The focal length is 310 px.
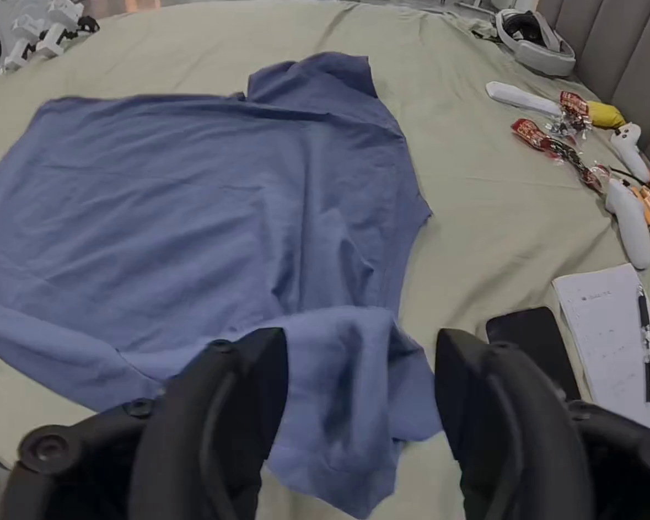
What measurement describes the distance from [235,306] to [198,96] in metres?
0.33

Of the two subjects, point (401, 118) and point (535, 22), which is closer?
point (401, 118)

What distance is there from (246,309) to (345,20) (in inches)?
28.20

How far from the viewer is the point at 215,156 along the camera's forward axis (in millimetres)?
339

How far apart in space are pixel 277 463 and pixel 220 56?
0.61 meters

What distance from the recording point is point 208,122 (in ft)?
1.22

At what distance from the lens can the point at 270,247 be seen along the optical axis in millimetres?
281

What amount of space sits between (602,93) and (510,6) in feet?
10.23

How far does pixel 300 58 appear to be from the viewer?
18.82 inches

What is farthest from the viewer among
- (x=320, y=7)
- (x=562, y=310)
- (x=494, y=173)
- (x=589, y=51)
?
(x=320, y=7)

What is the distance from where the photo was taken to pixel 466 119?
38.9cm

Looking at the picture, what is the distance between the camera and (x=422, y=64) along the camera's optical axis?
1.575 feet

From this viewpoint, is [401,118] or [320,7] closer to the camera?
[401,118]

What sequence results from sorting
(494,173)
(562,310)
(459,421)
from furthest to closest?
1. (494,173)
2. (562,310)
3. (459,421)

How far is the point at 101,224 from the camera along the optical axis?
28.6 centimetres

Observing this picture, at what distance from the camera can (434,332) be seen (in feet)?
0.79

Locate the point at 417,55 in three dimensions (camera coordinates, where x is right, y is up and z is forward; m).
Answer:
(0.175, 0.395, 0.502)

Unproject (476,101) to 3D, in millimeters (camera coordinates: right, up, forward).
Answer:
(242, 249, 418)

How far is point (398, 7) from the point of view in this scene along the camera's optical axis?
0.70 meters

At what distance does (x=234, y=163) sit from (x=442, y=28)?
0.69 metres

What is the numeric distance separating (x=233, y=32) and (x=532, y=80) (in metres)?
0.67

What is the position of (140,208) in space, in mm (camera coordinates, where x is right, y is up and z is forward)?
(-198, 47, 298)
